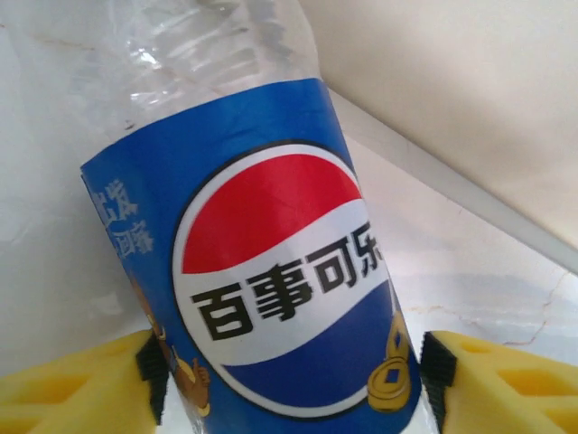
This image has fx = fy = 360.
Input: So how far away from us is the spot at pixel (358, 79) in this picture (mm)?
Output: approximately 166 mm
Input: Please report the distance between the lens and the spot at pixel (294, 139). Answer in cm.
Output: approximately 7.4 cm
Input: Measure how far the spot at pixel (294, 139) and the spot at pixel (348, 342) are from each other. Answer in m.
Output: approximately 0.044 m
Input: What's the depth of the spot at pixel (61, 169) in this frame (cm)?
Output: approximately 10.0 cm
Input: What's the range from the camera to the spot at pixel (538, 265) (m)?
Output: approximately 0.245 m
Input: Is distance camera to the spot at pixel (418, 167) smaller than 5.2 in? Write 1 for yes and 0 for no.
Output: 0
